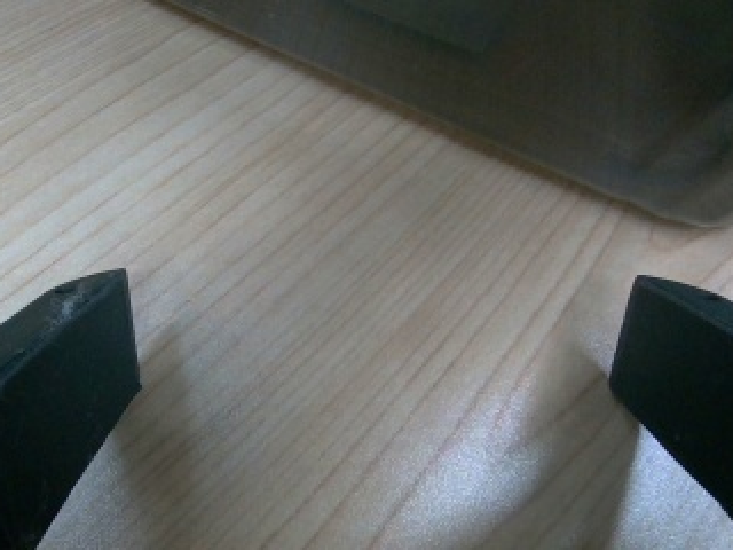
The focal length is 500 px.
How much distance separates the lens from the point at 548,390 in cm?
9.9

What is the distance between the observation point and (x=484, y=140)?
125 millimetres

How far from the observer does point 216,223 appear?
10.9 centimetres

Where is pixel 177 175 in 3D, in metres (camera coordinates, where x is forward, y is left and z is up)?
(0.114, 0.044, 0.023)

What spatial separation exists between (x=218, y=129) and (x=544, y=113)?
7.9cm

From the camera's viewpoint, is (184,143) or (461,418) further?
(184,143)

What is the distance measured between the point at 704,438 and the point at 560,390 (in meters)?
0.028

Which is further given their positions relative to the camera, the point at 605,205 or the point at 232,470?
the point at 605,205

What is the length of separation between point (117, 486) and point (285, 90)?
0.098m

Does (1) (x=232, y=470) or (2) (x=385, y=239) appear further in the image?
(2) (x=385, y=239)

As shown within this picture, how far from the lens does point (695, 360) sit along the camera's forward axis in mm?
74

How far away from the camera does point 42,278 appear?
0.100 meters

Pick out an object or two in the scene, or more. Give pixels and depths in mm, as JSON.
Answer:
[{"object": "wooden table", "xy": [301, 285], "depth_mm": 104}]

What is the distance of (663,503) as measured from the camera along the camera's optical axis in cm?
9.2

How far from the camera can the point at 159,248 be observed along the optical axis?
0.105 metres

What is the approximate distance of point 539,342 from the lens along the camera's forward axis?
103 millimetres

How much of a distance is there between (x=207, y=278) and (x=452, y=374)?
0.177ft

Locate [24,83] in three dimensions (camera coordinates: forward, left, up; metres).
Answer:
(0.122, 0.090, 0.050)
